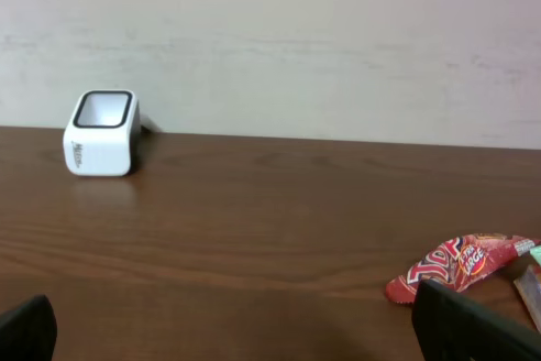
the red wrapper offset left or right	right 22.4 centimeters
